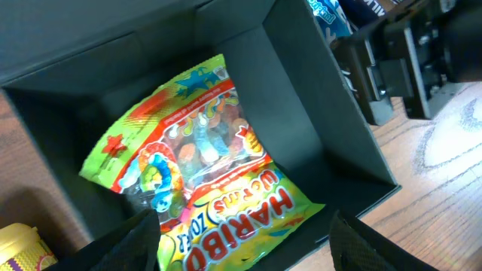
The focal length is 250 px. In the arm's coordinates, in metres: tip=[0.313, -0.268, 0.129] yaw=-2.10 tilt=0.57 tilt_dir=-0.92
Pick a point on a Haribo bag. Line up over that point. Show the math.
Haribo bag: at (179, 156)
Spot straight below the gripper: (208, 185)
Error right in the image ≈ -0.025 m
Error up in the image ≈ 0.023 m
Image right, in the arm's axes = (cos(yaw), sin(yaw)) = (cos(-2.10), sin(-2.10)) = (-0.505, -0.863)
Image up, in the arm's axes = (-sin(yaw), cos(yaw)) = (0.863, -0.505)
Move = error right × image right + error up × image up = -0.025 × (-0.505, -0.863) + 0.023 × (0.863, -0.505) = (0.032, 0.010) m
Goal = tip + move = (0.313, -0.268) + (0.032, 0.010) = (0.345, -0.258) m
Distance to move = √(0.032² + 0.010²) = 0.034 m
Lined up before the move (within 0.02 m)? 0.034 ≥ 0.02, so no
